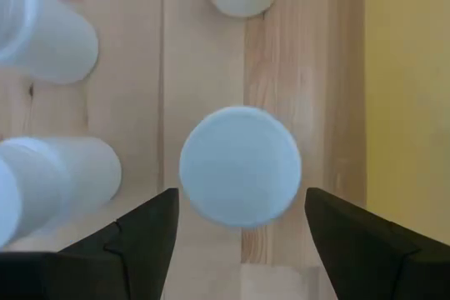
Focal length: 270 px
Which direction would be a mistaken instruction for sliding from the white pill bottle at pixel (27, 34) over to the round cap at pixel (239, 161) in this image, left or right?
left

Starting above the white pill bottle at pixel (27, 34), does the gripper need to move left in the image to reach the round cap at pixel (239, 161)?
no

